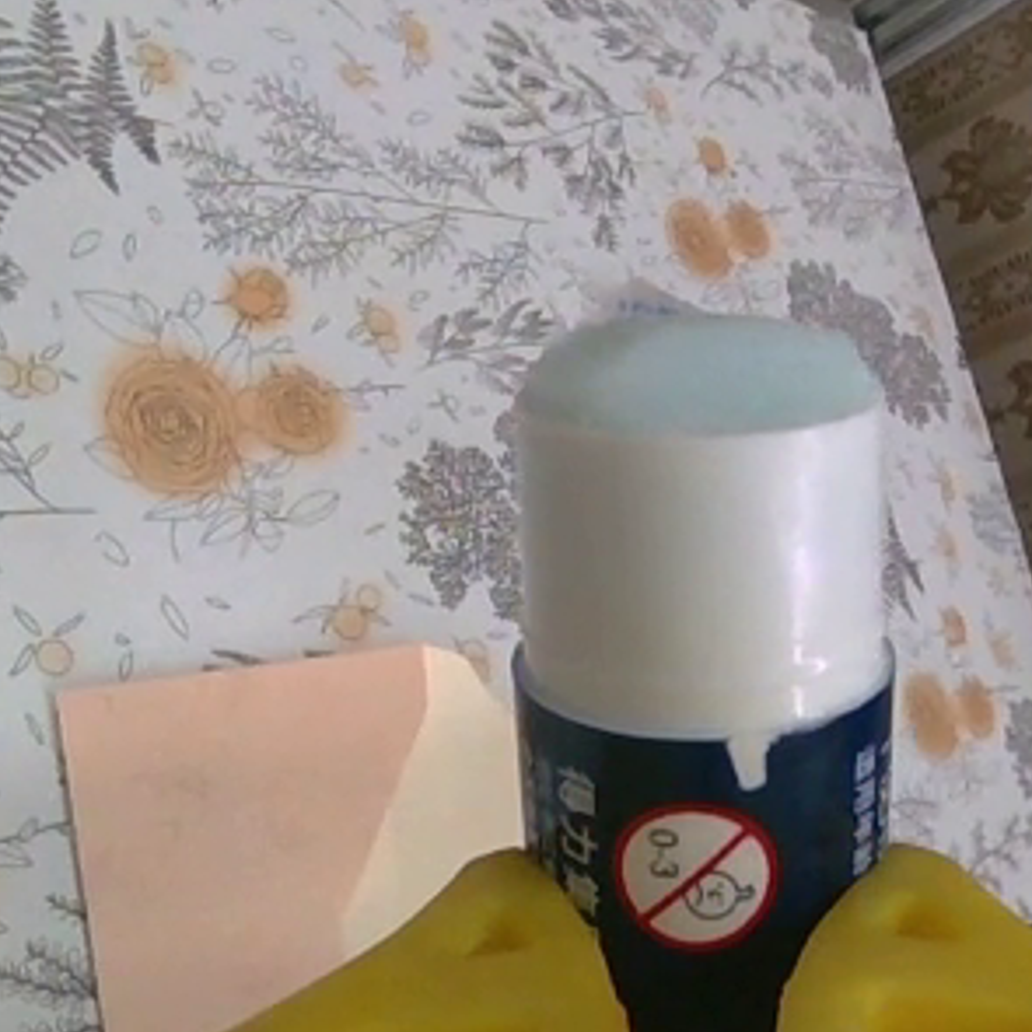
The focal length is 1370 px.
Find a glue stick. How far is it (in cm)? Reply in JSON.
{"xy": [701, 453], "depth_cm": 7.5}
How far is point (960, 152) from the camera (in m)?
0.846
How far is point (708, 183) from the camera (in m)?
0.635
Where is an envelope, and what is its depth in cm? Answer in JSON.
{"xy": [271, 813], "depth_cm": 36.7}
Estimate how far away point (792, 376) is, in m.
0.081
